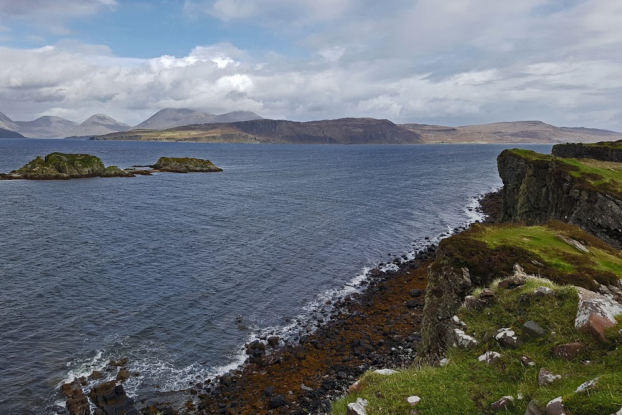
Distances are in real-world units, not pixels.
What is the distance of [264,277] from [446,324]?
25.8 m

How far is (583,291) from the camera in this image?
547 inches

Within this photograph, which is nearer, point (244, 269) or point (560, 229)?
point (560, 229)

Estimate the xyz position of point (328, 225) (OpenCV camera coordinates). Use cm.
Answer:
(297, 313, 6291)

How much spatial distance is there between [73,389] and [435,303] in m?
23.2

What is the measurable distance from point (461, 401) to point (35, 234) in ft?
205

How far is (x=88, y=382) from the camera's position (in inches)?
943

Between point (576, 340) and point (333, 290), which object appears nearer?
point (576, 340)

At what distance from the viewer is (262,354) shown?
27844mm

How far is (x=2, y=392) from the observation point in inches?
899

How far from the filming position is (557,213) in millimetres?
41938

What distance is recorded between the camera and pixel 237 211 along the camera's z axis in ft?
240

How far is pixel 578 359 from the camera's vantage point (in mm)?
10547

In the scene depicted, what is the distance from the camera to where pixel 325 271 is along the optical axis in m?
43.6

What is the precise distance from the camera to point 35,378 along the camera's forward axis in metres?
24.1

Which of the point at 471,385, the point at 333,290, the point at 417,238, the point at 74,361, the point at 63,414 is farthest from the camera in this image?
the point at 417,238

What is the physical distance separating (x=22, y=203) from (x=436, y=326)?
86.9 meters

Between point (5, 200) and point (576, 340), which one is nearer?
point (576, 340)

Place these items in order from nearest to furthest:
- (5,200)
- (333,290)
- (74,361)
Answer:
(74,361), (333,290), (5,200)

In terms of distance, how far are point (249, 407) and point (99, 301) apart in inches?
804

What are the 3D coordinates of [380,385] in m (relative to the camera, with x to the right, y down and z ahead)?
(2.25, 5.77, 11.75)

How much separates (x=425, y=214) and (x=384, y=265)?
3132 cm

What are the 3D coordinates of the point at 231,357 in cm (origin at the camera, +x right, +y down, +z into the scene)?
(-610, 1144, 2764)
